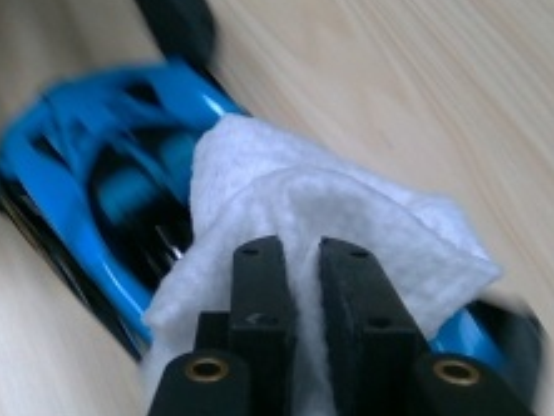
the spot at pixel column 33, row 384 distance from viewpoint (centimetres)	13
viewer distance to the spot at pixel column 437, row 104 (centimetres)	20
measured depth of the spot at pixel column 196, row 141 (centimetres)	15
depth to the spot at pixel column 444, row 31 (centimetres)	22
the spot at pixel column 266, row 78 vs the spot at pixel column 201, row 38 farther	spot at pixel column 266, row 78
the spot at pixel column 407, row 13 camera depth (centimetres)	22
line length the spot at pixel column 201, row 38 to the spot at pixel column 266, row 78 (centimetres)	4
